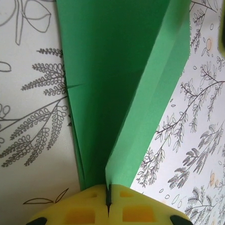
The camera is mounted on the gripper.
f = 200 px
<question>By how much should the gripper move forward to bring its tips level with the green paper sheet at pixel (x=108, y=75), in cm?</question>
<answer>1.3 centimetres</answer>
